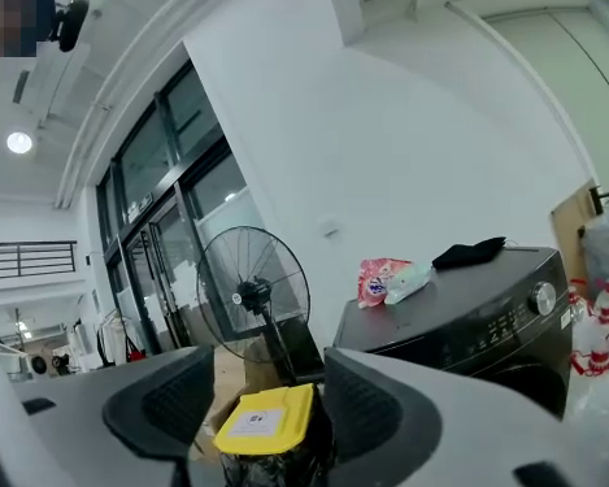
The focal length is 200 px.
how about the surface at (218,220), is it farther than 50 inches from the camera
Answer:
yep
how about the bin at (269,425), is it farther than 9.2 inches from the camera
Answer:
yep
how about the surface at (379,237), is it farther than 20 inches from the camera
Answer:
yep
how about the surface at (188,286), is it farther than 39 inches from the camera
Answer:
yep
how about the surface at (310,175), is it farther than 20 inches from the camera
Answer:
yep
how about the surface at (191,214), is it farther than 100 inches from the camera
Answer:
nope
